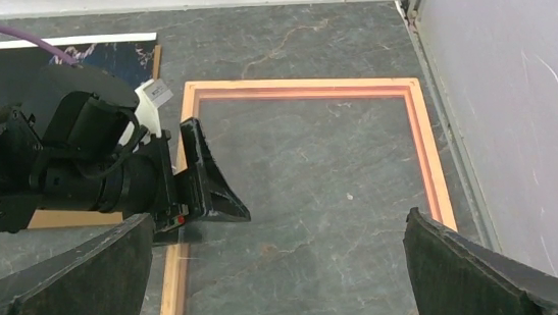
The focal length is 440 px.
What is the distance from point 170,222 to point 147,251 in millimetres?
273

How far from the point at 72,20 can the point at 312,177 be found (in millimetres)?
485

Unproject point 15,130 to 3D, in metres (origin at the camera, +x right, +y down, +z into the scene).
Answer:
(-0.179, -0.018, 0.301)

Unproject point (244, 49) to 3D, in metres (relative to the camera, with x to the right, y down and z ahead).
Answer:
(-0.054, -0.169, 0.697)

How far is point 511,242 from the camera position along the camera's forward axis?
0.53m

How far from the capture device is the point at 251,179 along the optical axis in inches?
22.36

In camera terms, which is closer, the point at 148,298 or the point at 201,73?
the point at 148,298

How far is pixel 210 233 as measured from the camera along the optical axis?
0.53 meters

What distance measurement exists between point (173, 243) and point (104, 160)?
0.17 metres

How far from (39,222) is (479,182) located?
0.56m

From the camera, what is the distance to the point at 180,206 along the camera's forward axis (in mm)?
406

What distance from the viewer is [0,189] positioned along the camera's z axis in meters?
0.30

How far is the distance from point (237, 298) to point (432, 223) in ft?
1.29

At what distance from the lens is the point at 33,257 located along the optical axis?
0.51m

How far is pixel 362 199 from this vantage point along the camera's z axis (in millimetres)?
553

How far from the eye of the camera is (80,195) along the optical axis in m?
0.34

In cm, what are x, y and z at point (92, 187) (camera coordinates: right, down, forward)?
(-14.7, 2.4, 34.8)

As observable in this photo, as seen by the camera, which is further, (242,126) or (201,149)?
(242,126)

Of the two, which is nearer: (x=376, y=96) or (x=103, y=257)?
(x=103, y=257)

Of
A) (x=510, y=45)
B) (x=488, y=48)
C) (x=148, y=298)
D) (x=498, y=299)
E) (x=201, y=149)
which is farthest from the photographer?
(x=488, y=48)

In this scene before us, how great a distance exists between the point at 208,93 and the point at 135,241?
530 millimetres

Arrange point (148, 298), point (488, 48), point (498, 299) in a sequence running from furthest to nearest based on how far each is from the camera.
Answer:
1. point (488, 48)
2. point (148, 298)
3. point (498, 299)

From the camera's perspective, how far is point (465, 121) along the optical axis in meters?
0.63
